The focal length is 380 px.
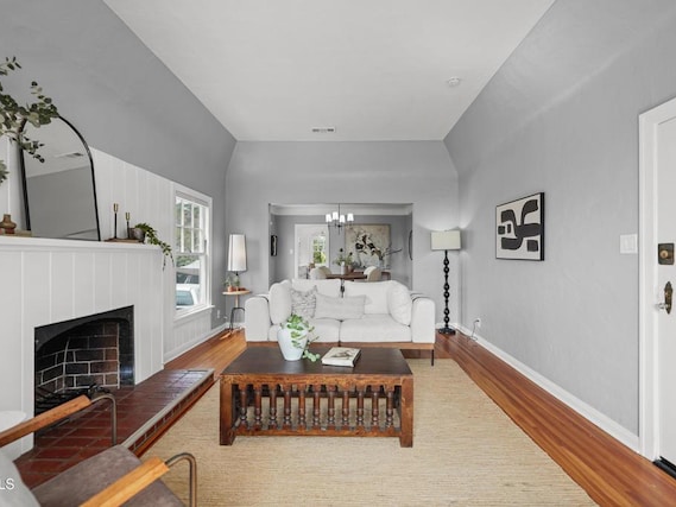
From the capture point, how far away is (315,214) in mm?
6641

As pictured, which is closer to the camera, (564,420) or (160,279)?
(564,420)

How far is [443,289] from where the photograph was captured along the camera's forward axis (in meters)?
5.75

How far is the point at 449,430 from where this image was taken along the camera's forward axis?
8.05ft

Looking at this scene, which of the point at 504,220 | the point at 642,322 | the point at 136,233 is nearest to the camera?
the point at 642,322

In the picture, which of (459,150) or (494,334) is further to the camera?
(459,150)

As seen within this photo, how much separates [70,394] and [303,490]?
2.07 metres

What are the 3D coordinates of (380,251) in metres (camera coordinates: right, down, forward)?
(0.77, -0.04, 6.74)

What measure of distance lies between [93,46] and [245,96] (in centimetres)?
161

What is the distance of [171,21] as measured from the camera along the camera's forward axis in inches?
108

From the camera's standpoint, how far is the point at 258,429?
234cm

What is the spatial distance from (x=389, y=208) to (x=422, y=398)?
391 cm

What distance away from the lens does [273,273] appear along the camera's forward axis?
6.46 meters

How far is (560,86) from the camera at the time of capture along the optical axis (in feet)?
9.40

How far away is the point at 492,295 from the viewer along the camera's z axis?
174 inches

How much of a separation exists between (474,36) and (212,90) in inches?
101

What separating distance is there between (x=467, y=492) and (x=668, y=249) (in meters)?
1.64

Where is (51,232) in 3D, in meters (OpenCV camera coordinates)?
(-1.83, -0.14, 2.44)

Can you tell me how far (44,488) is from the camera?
125 cm

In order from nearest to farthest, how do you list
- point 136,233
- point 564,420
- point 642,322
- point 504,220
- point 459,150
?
point 642,322 < point 564,420 < point 136,233 < point 504,220 < point 459,150

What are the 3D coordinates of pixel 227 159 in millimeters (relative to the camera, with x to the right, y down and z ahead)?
(-1647, -1401, 5628)

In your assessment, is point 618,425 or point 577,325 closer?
point 618,425

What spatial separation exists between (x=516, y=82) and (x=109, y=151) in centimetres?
349
